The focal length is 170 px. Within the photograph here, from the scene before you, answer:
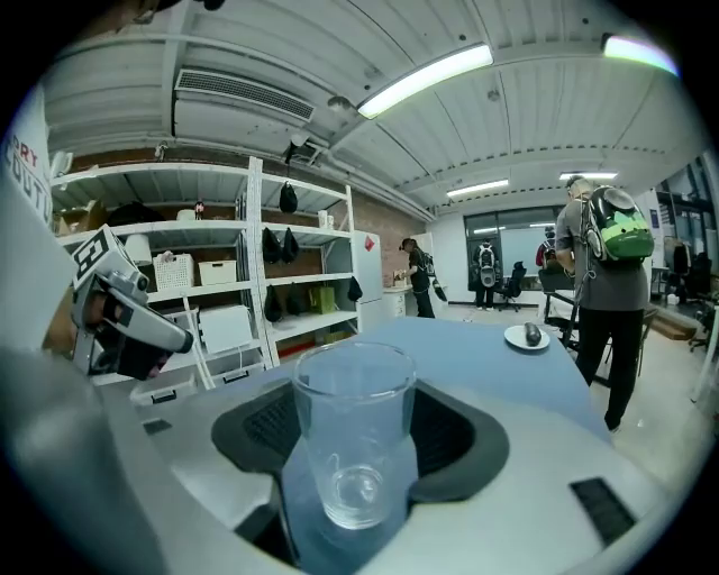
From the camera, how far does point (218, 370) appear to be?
2.829 feet

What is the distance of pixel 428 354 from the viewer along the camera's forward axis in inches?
15.45

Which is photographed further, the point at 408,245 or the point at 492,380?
the point at 408,245

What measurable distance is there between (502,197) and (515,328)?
4.961m

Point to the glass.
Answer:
[351, 449]

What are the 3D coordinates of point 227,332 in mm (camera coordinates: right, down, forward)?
(-811, 237, 877)

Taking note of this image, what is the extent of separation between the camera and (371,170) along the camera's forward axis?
8.544 ft

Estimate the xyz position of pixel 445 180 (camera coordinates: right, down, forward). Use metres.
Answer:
(1.572, -2.086, 2.539)

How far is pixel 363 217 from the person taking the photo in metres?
2.777

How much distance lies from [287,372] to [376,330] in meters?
0.339

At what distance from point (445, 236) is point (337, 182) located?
348.9 cm

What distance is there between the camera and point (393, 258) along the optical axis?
3463 mm

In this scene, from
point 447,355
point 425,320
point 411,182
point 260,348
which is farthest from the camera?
point 411,182

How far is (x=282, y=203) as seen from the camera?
45.81 inches

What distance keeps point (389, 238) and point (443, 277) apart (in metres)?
2.318

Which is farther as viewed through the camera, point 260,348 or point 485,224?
point 485,224

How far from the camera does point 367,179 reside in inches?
89.55

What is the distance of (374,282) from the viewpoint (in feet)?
6.817
